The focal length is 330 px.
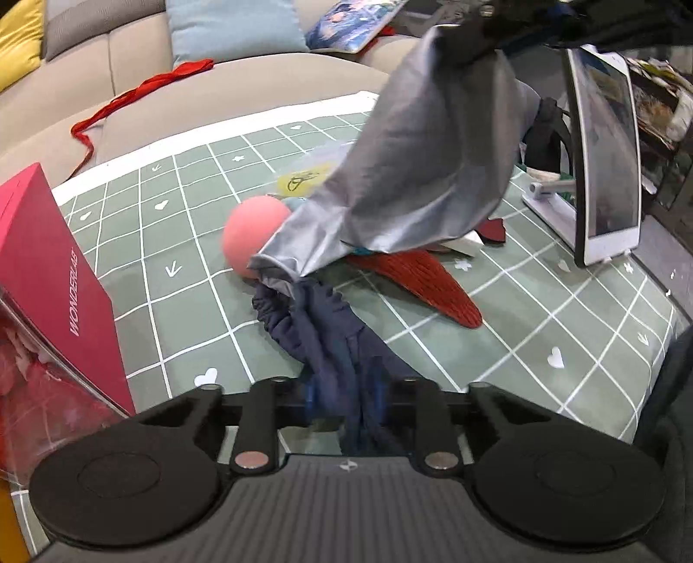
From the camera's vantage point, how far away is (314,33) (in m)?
0.820

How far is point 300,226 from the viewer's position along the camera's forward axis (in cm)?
16.6

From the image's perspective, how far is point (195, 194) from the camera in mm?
273

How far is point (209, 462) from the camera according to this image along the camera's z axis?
0.177ft

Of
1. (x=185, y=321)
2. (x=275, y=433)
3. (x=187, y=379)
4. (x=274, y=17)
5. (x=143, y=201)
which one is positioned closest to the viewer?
(x=275, y=433)

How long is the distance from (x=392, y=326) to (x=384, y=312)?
0.011 metres

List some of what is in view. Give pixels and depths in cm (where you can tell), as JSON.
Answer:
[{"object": "green checked mat", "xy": [542, 311], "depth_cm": 19.9}, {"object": "yellow label", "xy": [303, 179], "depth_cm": 23.4}, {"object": "pink box", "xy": [47, 269]}, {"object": "stand", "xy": [554, 218], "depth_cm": 26.9}, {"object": "pink ball", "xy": [253, 233], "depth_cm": 18.0}]

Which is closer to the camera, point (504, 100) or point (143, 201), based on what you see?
point (504, 100)

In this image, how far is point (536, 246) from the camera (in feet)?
0.809

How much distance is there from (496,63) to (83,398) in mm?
209

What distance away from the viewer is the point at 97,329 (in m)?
0.137

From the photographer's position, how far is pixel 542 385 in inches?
6.36

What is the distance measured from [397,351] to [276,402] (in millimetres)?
103

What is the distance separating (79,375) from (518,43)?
0.693 feet

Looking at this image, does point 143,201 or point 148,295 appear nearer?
point 148,295

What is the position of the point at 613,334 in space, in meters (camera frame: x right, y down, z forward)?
(0.206, 0.035, 0.186)

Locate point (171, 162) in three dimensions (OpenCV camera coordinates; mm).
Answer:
(-208, -150, 322)

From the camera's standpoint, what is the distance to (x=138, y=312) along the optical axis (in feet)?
0.601
